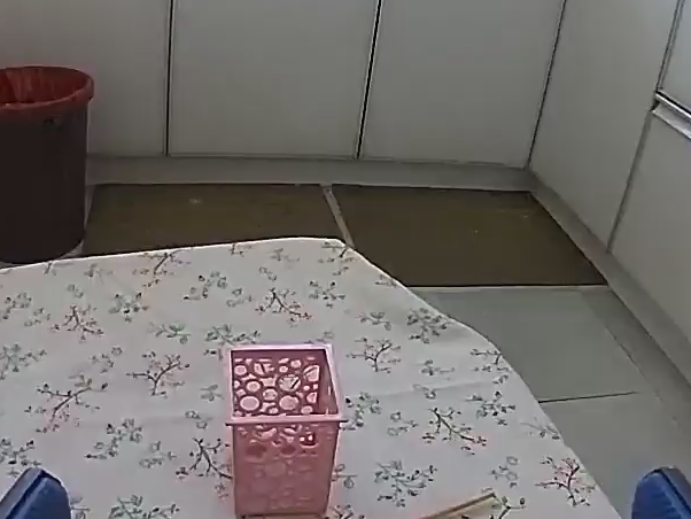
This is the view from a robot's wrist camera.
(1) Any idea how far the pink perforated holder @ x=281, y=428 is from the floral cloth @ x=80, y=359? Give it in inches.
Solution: About 9.8 inches, straight-line.
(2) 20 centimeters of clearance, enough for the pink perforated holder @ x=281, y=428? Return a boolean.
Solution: True
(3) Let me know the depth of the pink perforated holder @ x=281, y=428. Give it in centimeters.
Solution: It's roughly 43.8 centimeters from the lens.
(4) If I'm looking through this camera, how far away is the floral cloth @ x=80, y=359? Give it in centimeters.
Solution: The camera is 59.0 centimeters from the floral cloth @ x=80, y=359.
